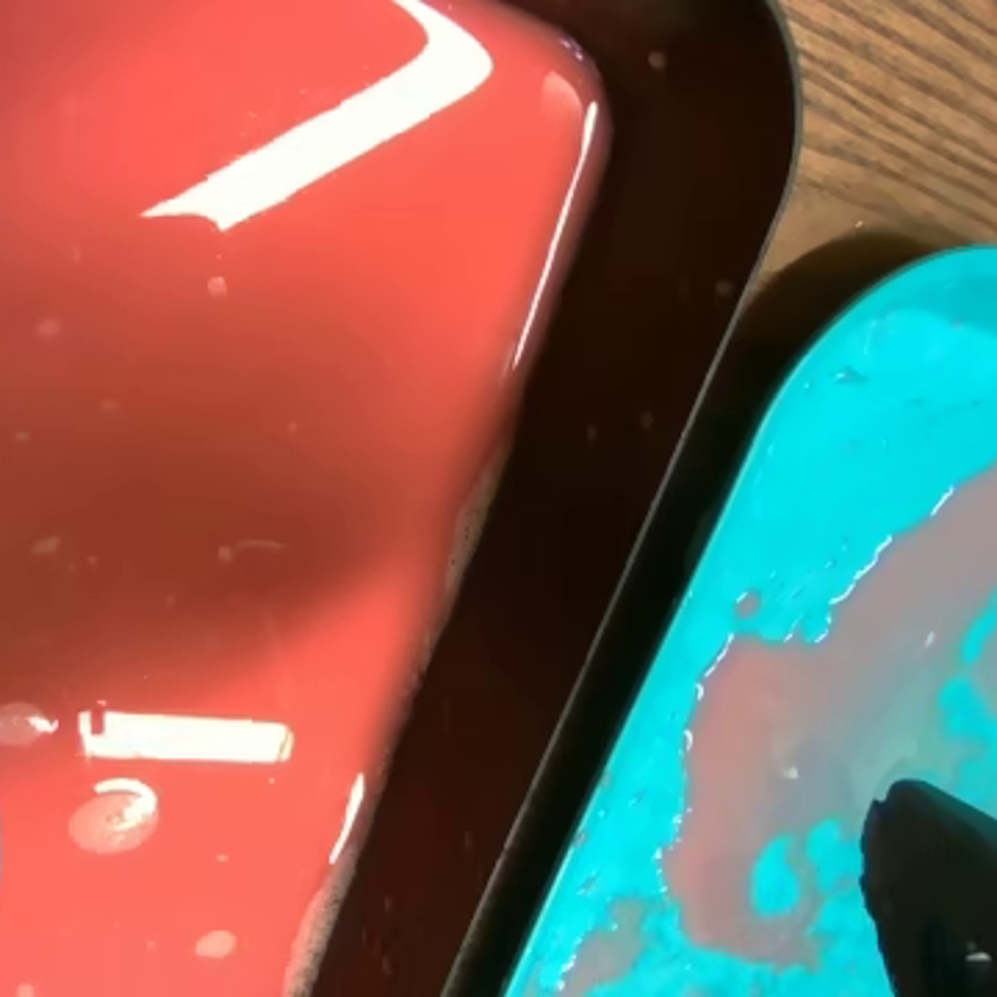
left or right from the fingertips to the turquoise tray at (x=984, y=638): Right.
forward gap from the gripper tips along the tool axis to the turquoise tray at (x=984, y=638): 5.3 inches.
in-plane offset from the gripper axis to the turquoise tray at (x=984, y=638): 6.0 inches right and 2.7 inches down.
